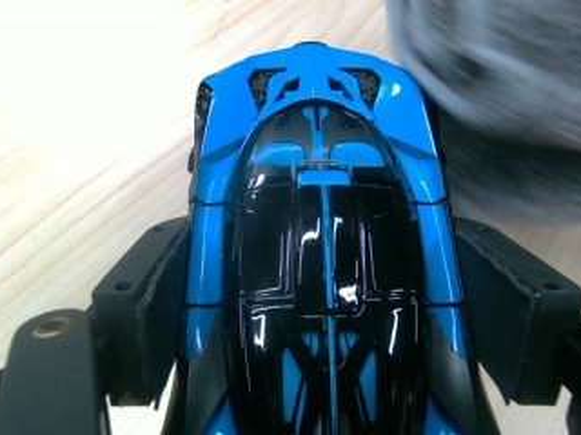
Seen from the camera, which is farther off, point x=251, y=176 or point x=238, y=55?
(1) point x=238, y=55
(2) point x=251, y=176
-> 1
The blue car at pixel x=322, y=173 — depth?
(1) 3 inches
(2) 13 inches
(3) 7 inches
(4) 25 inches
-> 1
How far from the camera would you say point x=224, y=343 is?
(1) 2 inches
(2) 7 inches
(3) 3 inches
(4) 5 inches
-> 3
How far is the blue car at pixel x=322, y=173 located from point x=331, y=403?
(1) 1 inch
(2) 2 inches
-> 2
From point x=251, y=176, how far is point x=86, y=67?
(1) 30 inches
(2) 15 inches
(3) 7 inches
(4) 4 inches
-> 3
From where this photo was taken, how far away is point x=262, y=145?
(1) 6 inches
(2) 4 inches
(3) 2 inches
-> 2
